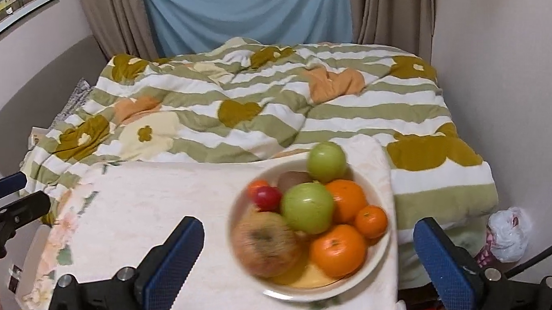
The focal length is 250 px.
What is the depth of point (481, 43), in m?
0.68
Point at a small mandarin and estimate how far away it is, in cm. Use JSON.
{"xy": [370, 221], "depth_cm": 25.5}
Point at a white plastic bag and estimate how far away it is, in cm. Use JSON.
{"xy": [506, 234], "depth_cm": 48.9}
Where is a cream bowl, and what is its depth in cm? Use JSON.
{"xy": [377, 259], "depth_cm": 24.1}
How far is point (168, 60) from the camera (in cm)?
123.9
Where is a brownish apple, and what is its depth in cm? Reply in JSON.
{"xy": [266, 245], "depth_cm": 23.4}
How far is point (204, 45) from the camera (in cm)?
147.2
